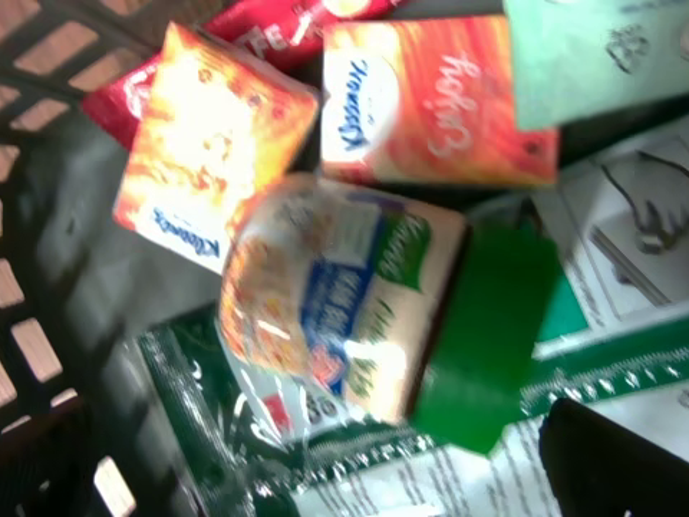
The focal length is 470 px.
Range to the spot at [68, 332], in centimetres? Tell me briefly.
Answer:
The spot at [68, 332] sits about 20.9 cm away.
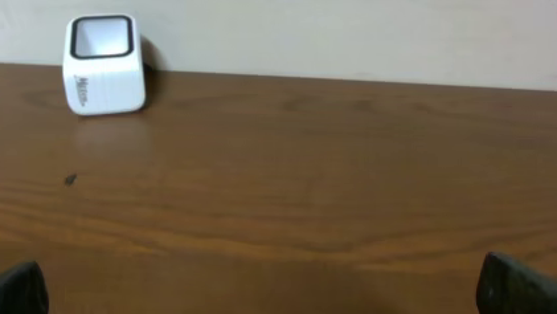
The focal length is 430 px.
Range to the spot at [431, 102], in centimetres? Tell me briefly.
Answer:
The spot at [431, 102] sits about 55.0 cm away.
